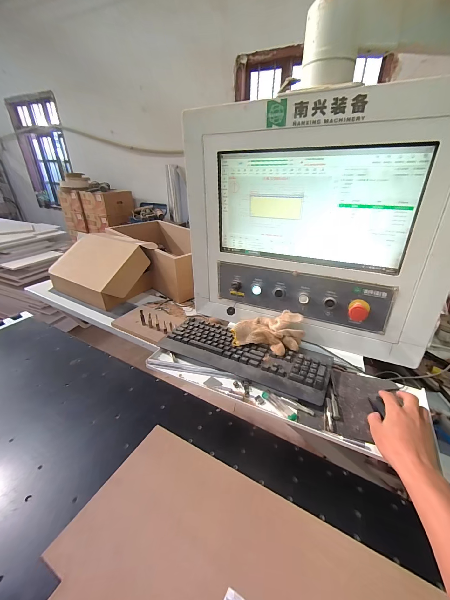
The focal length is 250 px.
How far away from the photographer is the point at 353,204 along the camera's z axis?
1.694 feet

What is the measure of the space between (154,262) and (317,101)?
2.643 feet

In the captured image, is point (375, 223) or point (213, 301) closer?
point (375, 223)

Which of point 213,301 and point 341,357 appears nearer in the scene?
point 341,357

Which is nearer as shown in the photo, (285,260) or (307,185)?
(307,185)

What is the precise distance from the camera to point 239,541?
1.671ft

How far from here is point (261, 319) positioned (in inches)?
28.49

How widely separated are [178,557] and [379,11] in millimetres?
1104

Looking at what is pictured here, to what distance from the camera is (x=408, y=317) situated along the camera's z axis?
549mm

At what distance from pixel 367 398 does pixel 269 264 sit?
384 mm

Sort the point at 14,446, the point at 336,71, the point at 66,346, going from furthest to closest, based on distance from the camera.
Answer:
the point at 66,346, the point at 14,446, the point at 336,71

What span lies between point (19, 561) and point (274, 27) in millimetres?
2933

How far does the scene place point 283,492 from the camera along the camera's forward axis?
1.922 ft

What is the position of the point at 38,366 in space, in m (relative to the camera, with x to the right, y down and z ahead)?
(-0.708, 0.254, 0.981)

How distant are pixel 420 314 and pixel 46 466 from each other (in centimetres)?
99.7

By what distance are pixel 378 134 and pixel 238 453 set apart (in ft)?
2.595

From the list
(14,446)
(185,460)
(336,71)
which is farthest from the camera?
(14,446)

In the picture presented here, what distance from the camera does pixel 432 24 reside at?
0.480 meters

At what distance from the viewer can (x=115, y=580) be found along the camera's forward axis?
473 millimetres

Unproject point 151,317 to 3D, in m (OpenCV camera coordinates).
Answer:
(-0.250, 0.060, 0.869)

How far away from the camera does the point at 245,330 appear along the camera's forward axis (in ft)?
2.224

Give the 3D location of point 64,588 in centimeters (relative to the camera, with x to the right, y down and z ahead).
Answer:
(-28.5, 51.5, 46.2)

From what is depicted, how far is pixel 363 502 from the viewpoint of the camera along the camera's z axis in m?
0.570
